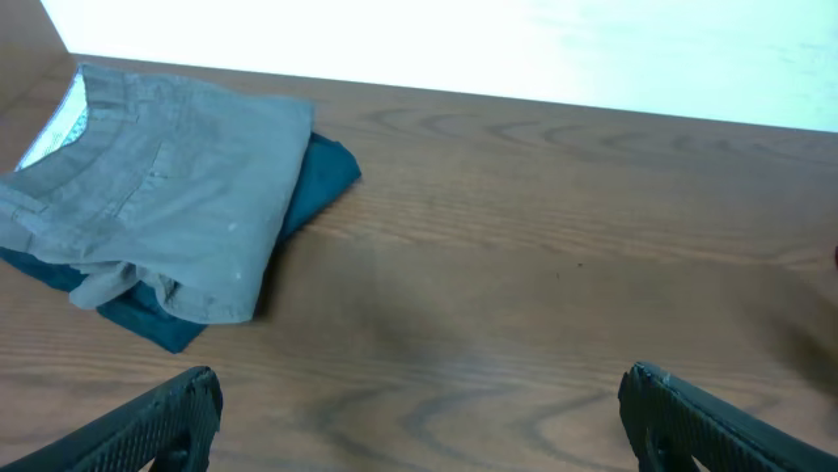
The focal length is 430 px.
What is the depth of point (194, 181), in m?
0.42
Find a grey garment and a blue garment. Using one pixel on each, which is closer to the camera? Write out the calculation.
Grey garment: at (149, 205), depth ≈ 41.1 cm
Blue garment: at (330, 171), depth ≈ 52.7 cm
Compare the depths: 41.1 < 52.7
Answer: grey garment
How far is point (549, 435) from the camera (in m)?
0.41
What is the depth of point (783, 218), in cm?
65.0
